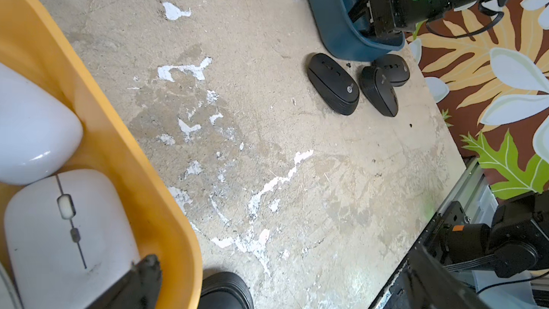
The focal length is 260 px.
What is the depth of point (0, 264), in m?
0.142
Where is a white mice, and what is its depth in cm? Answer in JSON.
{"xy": [72, 249], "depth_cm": 15.4}
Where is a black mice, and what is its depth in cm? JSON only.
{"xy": [334, 82], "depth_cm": 36.3}
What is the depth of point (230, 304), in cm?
19.4
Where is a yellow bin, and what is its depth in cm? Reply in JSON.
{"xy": [11, 30], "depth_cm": 17.2}
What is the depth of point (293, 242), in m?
0.275
